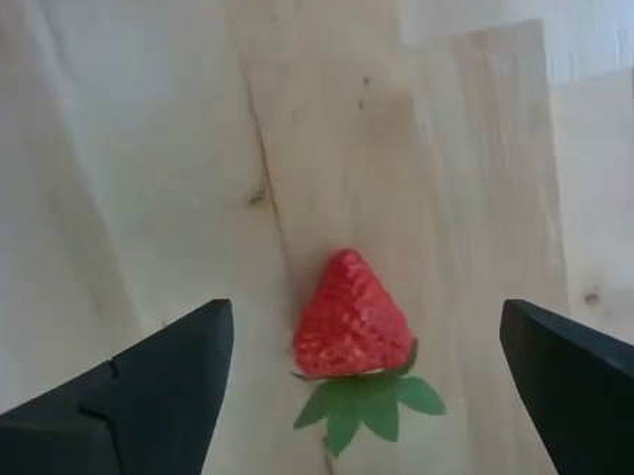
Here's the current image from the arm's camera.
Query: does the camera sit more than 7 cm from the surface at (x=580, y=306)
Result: yes
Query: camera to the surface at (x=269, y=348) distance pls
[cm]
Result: about 14.2 cm
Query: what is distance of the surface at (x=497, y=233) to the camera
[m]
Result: about 0.147 m
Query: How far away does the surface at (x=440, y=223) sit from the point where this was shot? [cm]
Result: about 14.3 cm
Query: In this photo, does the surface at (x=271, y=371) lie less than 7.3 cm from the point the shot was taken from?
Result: no
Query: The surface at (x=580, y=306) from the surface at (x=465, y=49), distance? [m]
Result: about 0.097 m
